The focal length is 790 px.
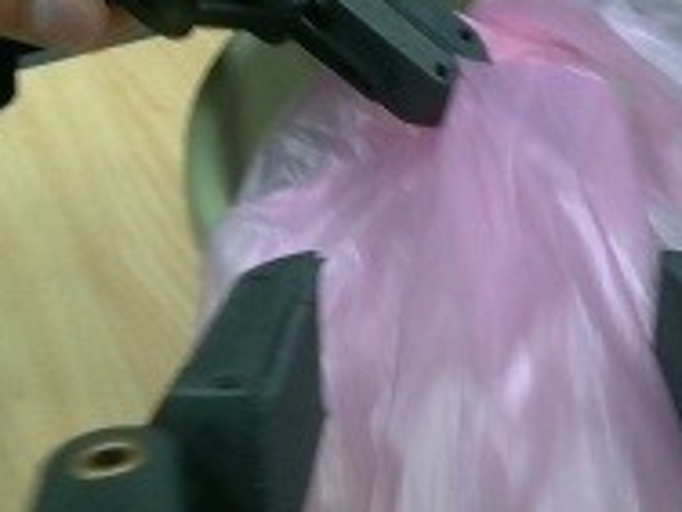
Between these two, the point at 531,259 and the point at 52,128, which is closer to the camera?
the point at 531,259

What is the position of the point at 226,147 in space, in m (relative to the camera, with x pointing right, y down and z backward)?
(-0.029, -0.028, -0.207)

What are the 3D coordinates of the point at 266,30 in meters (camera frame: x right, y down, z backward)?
(-0.016, -0.050, -0.178)

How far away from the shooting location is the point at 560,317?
0.362 feet

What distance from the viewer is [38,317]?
0.416 metres

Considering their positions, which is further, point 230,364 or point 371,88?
point 371,88

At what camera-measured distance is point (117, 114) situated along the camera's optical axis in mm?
531

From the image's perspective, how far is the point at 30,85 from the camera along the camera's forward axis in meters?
0.554

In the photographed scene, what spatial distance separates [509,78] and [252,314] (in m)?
0.106

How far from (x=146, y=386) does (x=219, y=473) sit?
0.327 m

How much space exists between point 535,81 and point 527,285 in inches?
2.57

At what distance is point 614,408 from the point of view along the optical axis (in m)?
0.095

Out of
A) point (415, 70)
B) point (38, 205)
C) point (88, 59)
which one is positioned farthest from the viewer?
point (88, 59)

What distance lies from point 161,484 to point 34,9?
5.48 inches

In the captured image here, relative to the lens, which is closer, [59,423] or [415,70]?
[415,70]

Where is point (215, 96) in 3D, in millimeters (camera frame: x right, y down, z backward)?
(-32, -42, -212)

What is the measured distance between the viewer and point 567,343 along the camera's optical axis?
0.106m

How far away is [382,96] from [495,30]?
38mm

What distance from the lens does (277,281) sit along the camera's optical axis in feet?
0.306

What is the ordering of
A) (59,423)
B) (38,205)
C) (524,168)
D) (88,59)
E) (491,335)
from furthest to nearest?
1. (88,59)
2. (38,205)
3. (59,423)
4. (524,168)
5. (491,335)

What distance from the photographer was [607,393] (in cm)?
9.6

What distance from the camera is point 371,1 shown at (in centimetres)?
17.2

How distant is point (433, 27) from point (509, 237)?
0.066m
